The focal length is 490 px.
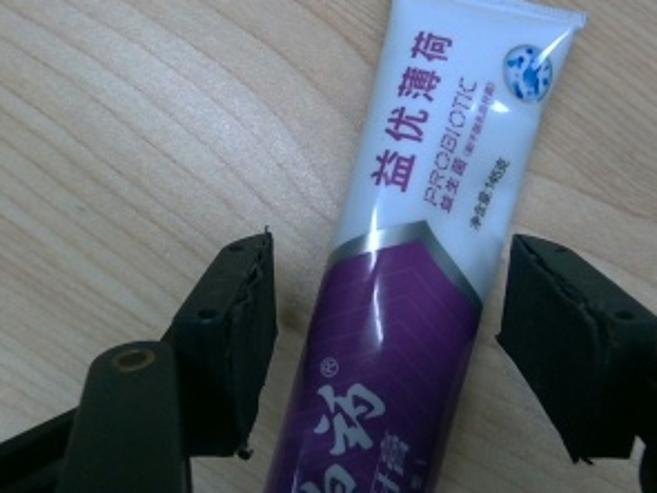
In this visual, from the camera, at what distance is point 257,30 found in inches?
4.79

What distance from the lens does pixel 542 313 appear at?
0.260 ft

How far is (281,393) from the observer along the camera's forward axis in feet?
0.369

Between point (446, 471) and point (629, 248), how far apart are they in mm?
68

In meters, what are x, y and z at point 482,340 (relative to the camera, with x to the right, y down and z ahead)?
(0.036, 0.022, 0.112)

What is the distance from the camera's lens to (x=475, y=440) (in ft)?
0.359

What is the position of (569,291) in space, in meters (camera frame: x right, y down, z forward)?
(0.037, 0.007, 0.073)

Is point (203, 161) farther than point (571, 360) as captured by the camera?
Yes

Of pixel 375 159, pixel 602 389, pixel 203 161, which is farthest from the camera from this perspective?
pixel 203 161

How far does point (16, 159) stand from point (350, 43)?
0.284 feet

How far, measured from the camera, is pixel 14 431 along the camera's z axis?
11.3 cm

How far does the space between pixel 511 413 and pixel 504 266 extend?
0.034 meters

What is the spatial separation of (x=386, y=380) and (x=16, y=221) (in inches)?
3.74

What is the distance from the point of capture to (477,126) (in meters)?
0.100

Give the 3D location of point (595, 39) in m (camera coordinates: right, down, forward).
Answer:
(0.068, -0.053, 0.119)

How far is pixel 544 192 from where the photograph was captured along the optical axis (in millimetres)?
115

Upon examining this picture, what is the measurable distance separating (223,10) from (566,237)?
0.335 feet

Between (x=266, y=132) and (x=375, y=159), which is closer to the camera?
(x=375, y=159)

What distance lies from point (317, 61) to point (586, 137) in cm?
6.9

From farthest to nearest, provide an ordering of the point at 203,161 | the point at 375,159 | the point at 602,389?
the point at 203,161 > the point at 375,159 > the point at 602,389

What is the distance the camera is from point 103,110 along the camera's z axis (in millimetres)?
121

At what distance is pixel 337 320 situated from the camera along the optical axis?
0.093 m

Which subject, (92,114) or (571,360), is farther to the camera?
(92,114)
